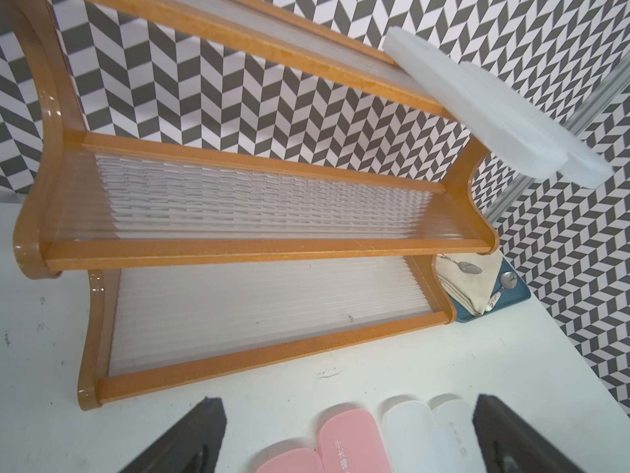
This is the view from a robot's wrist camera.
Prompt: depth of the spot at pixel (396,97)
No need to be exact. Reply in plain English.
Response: Approximately 8 inches.

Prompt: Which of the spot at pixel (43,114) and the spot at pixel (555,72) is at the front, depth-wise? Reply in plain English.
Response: The closer one is the spot at pixel (43,114).

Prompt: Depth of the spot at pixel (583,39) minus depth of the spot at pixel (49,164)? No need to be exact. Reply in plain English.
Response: by 10 inches

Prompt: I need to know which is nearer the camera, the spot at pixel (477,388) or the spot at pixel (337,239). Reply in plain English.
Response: The spot at pixel (337,239) is nearer the lens.

